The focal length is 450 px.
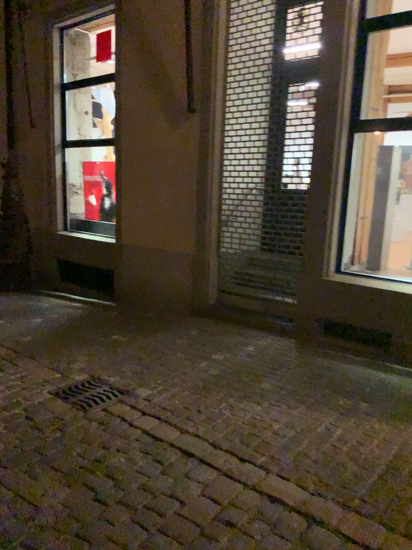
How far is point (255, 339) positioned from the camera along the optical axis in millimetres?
4449

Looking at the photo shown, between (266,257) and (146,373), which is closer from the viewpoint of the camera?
(146,373)

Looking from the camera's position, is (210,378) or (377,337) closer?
(210,378)

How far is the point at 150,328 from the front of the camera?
4.78 meters

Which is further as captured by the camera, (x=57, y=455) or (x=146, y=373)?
(x=146, y=373)

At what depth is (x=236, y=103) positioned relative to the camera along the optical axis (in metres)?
4.89

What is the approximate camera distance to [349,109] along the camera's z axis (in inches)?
162

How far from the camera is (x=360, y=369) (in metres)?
3.66

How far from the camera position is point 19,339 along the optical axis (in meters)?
4.54

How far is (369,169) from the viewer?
4.12 metres

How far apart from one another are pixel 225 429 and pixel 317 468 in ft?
2.05

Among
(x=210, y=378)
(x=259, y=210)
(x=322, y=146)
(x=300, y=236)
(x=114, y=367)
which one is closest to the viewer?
(x=210, y=378)

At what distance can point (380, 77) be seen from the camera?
12.9 ft

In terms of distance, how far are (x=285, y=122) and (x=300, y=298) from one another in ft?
5.78

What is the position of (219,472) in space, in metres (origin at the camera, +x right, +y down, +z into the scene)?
(0.07, 1.07, 2.39)

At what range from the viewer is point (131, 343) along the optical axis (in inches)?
172

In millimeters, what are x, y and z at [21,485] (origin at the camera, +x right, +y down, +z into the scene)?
(-910, 1072, 2250)

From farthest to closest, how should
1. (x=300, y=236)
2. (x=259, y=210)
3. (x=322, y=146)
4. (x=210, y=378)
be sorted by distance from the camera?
(x=259, y=210), (x=300, y=236), (x=322, y=146), (x=210, y=378)

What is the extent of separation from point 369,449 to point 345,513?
1.90 feet

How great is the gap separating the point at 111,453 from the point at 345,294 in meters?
2.53

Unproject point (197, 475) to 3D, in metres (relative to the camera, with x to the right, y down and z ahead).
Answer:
(-0.04, 1.07, 2.37)

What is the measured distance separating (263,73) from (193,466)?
3.84 m

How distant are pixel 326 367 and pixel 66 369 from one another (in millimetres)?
2150
